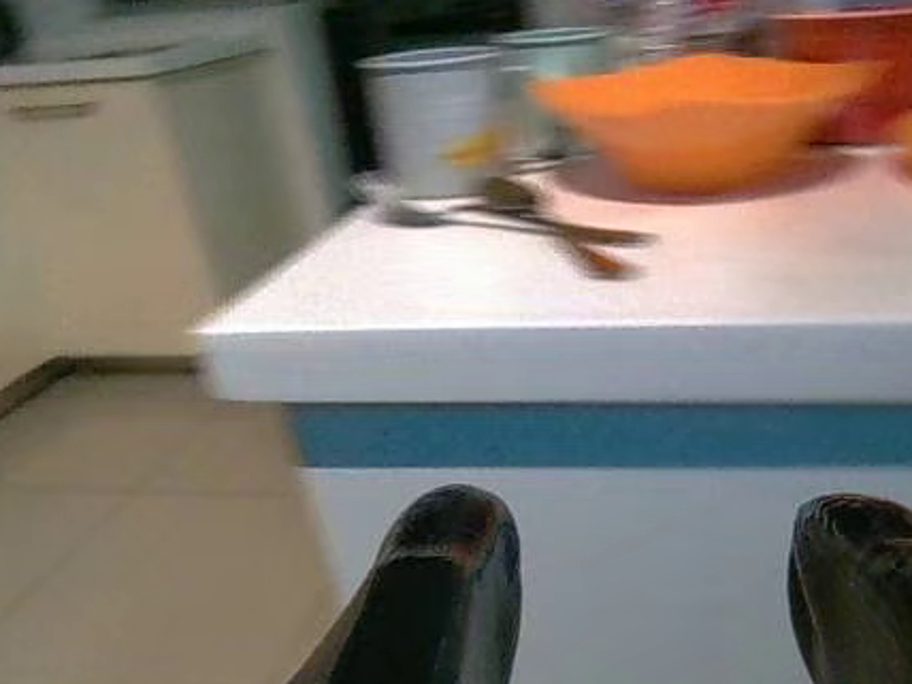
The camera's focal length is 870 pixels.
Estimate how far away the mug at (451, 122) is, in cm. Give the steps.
True span: about 7.2 cm
Opposite edges: (375, 127), (497, 119)
Apparent span = sqrt((497 - 375)^2 + (127 - 119)^2) = 122 px
Distance = focal length * true span / apparent span = 870 * 7.2 / 122 = 51.3 cm
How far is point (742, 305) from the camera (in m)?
0.336
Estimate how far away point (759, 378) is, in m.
0.330
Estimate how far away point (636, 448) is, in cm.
36.7
